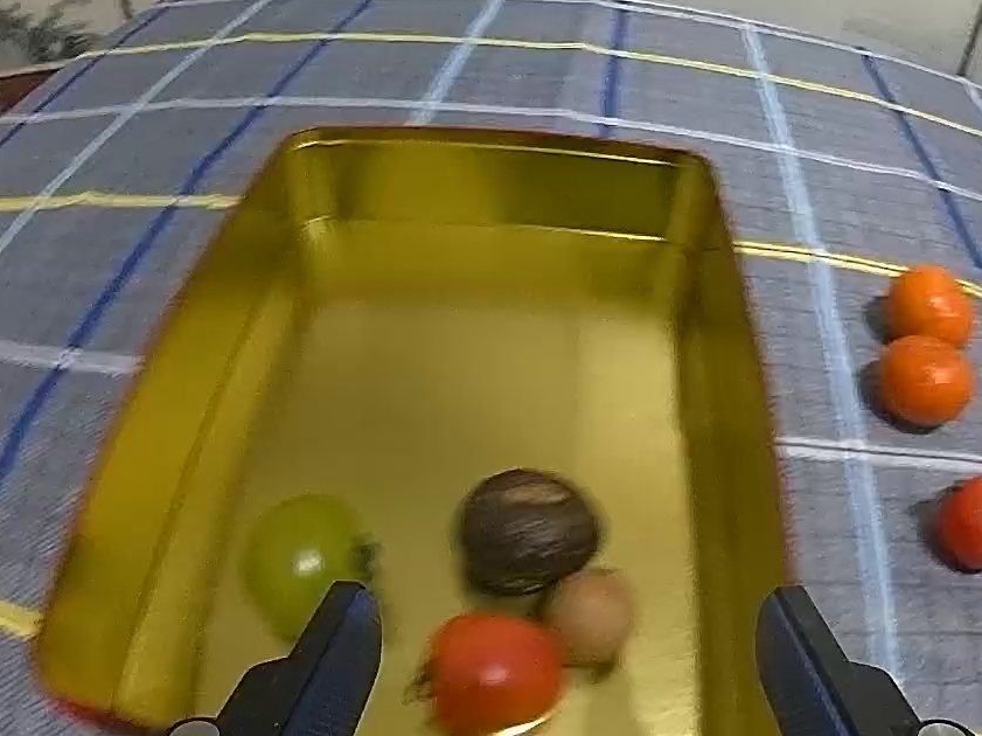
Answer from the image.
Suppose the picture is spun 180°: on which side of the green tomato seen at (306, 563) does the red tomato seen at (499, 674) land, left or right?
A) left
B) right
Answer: A)
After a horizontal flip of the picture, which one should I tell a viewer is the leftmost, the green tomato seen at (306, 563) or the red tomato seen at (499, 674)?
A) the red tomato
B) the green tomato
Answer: A)
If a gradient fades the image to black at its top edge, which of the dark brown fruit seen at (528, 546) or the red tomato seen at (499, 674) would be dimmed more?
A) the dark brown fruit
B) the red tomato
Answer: A)
